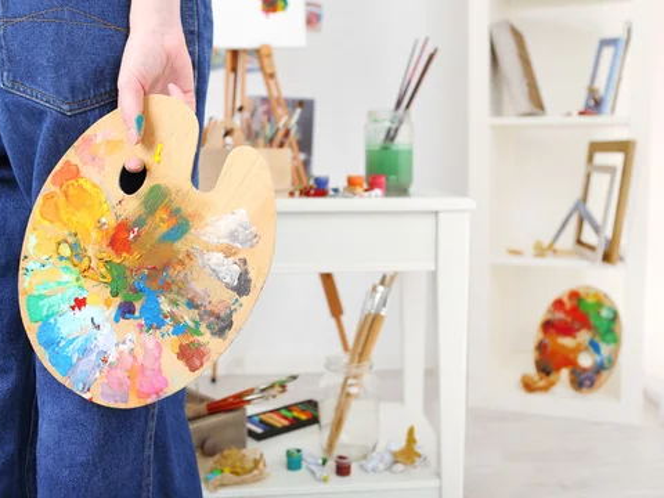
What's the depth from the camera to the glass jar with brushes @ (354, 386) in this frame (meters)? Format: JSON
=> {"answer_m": 2.207}
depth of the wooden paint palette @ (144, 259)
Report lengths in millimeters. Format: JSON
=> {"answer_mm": 1458}
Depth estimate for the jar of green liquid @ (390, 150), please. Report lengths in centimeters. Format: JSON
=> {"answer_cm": 229.3}
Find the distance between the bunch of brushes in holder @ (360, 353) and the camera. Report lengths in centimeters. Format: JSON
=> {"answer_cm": 221.5}
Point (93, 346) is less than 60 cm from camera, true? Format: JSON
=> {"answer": false}
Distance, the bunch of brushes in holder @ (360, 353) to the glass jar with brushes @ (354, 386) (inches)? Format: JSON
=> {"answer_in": 2.4}
